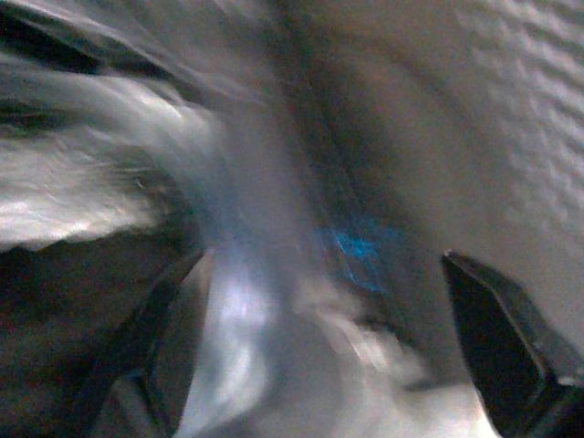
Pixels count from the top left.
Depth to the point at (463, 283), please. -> 96mm
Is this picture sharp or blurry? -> Very blurry, with motion streaks.
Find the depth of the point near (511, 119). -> 219mm
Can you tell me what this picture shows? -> It is a smeared close-up with two dark gripper fingers at the bottom, pale shiny shapes on the left, a grey-brown surface on the right and a small patch of blue light between them.
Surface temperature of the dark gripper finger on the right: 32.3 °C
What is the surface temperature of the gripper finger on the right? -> The right gripper finger's surface temperature is 32.3 °C.
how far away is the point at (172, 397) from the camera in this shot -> 77mm
